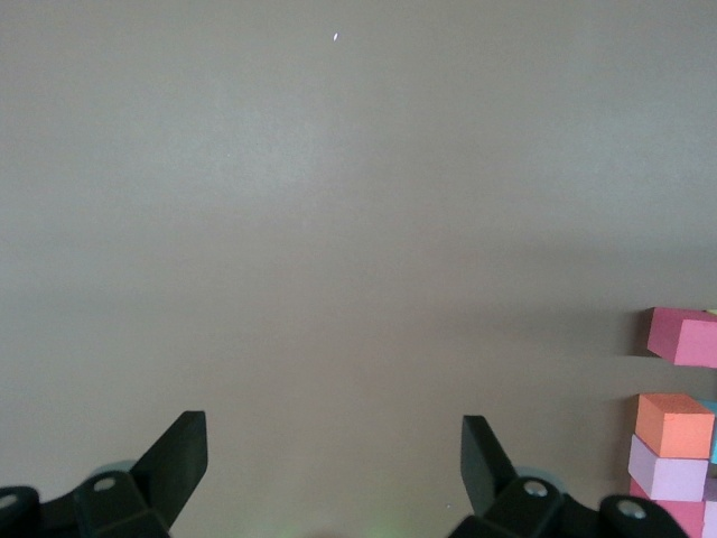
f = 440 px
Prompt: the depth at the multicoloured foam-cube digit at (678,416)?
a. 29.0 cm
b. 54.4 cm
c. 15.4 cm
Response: b

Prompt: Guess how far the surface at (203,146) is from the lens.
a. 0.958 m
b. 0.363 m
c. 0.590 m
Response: c

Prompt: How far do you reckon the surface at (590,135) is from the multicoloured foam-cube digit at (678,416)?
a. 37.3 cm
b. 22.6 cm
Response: a

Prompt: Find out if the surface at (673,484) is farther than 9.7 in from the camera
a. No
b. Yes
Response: b

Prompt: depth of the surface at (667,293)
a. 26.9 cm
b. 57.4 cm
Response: b

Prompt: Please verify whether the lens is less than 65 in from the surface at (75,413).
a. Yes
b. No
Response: a

